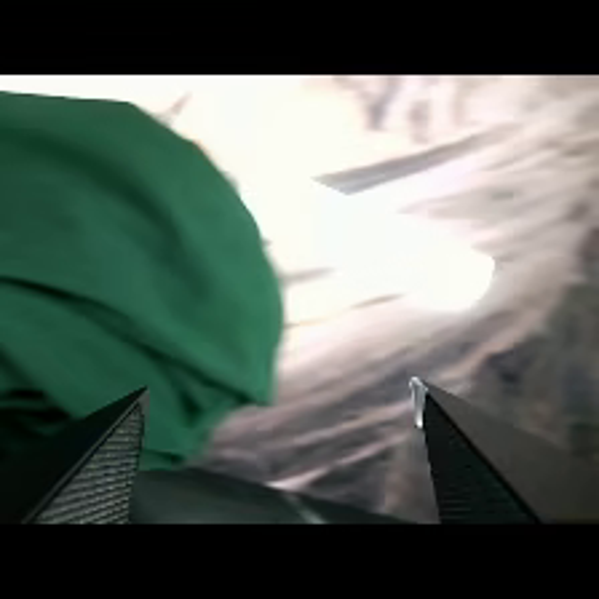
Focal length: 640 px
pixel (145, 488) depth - 38.4 cm.
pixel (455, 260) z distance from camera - 44.6 cm.
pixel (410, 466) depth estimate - 44.4 cm.
